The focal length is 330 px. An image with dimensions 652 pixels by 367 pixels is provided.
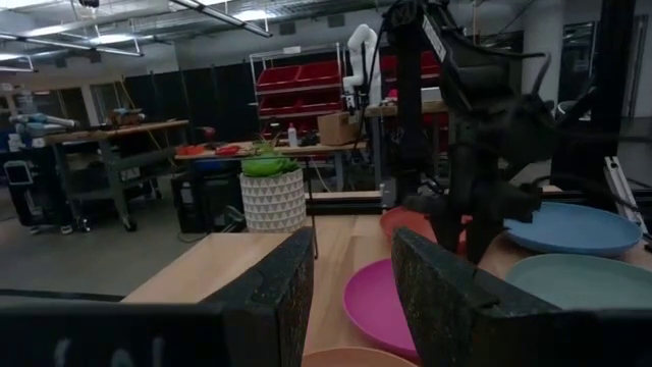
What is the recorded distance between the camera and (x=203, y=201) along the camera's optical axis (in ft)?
10.149

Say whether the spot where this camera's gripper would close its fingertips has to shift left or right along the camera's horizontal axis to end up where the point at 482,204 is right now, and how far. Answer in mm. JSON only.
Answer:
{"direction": "right", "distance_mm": 181}

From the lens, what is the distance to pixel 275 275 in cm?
7.1

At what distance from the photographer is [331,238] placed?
2.147ft

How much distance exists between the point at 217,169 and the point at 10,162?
2388 mm

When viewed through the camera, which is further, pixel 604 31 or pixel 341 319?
pixel 604 31

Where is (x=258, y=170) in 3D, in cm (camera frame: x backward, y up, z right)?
(-66.4, 3.1, -14.1)

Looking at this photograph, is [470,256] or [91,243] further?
[91,243]

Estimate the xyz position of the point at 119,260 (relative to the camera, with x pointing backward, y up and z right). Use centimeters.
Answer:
(-284.9, -64.6, -181.9)

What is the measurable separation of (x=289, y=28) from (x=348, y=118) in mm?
2740

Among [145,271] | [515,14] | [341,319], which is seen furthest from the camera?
[515,14]

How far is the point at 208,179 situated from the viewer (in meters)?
3.064

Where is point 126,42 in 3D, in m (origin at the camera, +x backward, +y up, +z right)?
(-5.028, 2.217, -3.105)

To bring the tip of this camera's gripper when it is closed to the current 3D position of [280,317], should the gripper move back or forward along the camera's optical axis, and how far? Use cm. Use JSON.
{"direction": "back", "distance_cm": 4.9}

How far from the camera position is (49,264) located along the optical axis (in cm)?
292.2

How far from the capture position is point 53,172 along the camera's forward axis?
141.23 inches

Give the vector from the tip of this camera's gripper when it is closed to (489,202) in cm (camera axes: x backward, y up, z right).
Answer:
(-29.2, -0.1, 18.7)

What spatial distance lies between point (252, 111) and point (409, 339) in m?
4.386

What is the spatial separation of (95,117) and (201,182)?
3.214 meters

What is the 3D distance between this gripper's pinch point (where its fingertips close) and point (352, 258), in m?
0.467

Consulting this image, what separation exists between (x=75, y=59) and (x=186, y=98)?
2.067 metres

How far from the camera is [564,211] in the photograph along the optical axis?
0.605m

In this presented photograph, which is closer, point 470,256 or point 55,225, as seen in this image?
point 470,256

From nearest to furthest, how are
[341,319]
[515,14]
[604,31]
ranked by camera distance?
[341,319] → [604,31] → [515,14]

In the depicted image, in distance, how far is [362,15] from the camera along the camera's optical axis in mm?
4633

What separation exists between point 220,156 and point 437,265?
9.974 feet

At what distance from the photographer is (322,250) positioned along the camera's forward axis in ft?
1.994
